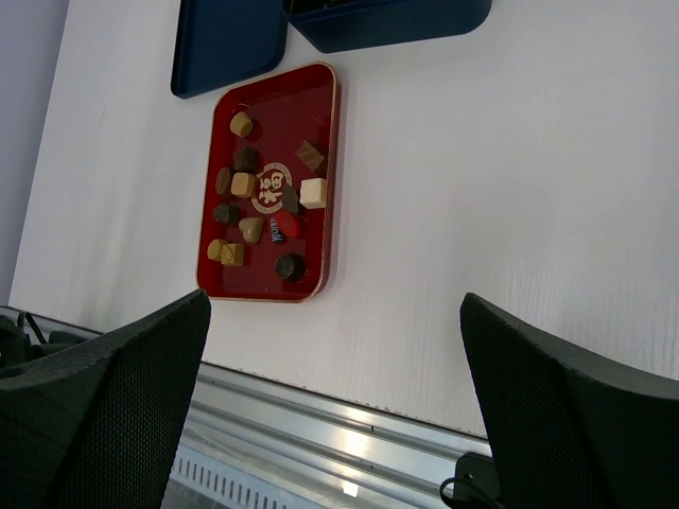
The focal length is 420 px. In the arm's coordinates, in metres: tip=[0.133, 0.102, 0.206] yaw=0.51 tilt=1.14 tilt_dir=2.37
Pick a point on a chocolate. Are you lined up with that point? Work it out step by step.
Chocolate: pixel (291, 267)
Spot straight below the gripper: (474, 318)
Error right in the picture ≈ -0.163 m
Error up in the picture ≈ 0.049 m
Picture right, in the arm's axes = (cos(yaw), sin(yaw)) = (cos(0.51), sin(0.51)) = (0.873, 0.488)
Picture up, in the arm's axes = (-sin(yaw), cos(yaw)) = (-0.488, 0.873)
Move = error right × picture right + error up × picture up = -0.163 × (0.873, 0.488) + 0.049 × (-0.488, 0.873) = (-0.166, -0.037) m
New position = tip + move = (0.133, 0.102) + (-0.166, -0.037) = (-0.033, 0.065) m
Distance to move = √((-0.166)² + (-0.037)²) = 0.170 m
Lined up (within 0.02 m)? 0.170 ≥ 0.02, so no
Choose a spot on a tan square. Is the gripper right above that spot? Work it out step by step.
Tan square: pixel (244, 182)
Spot straight below the gripper: (474, 318)
Error right in the picture ≈ -0.231 m
Error up in the picture ≈ 0.145 m
Picture right, in the arm's axes = (cos(yaw), sin(yaw)) = (cos(0.51), sin(0.51)) = (0.873, 0.488)
Picture up, in the arm's axes = (-sin(yaw), cos(yaw)) = (-0.488, 0.873)
Move = error right × picture right + error up × picture up = -0.231 × (0.873, 0.488) + 0.145 × (-0.488, 0.873) = (-0.272, 0.014) m
New position = tip + move = (0.133, 0.102) + (-0.272, 0.014) = (-0.139, 0.116) m
Distance to move = √((-0.272)² + 0.014²) = 0.272 m
Lined up (within 0.02 m)? 0.272 ≥ 0.02, so no
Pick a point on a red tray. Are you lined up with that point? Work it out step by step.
Red tray: pixel (291, 106)
Spot straight below the gripper: (474, 318)
Error right in the picture ≈ -0.180 m
Error up in the picture ≈ 0.225 m
Picture right, in the arm's axes = (cos(yaw), sin(yaw)) = (cos(0.51), sin(0.51)) = (0.873, 0.488)
Picture up, in the arm's axes = (-sin(yaw), cos(yaw)) = (-0.488, 0.873)
Move = error right × picture right + error up × picture up = -0.180 × (0.873, 0.488) + 0.225 × (-0.488, 0.873) = (-0.267, 0.109) m
New position = tip + move = (0.133, 0.102) + (-0.267, 0.109) = (-0.134, 0.211) m
Distance to move = √((-0.267)² + 0.109²) = 0.288 m
Lined up (within 0.02 m)? 0.288 ≥ 0.02, so no
